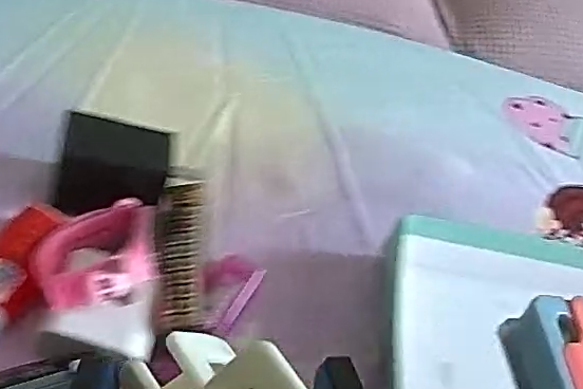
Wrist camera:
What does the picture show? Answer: A pile of small colourful items, including pink, red and black ones, lies on a shiny pastel sheet beside a white board with a green edge.
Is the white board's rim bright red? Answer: No, the white board's rim is green.
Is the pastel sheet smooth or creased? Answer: Slightly creased
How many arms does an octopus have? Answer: An octopus has eight arms.
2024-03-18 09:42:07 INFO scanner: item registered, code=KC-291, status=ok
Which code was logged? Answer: KC-291
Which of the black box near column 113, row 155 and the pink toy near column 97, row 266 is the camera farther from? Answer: black box
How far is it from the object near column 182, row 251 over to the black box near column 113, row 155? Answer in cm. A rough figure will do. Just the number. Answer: 5
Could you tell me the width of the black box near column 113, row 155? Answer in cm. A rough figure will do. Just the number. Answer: 5
